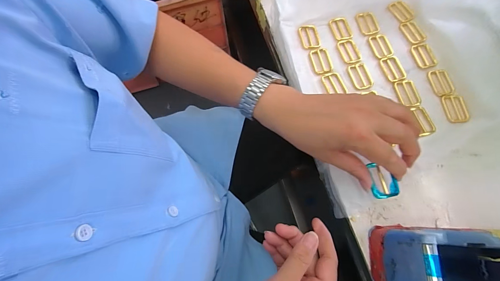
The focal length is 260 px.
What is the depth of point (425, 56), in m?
0.407
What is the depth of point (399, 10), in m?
0.439
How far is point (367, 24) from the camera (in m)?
0.431
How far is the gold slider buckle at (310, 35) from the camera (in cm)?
42.4
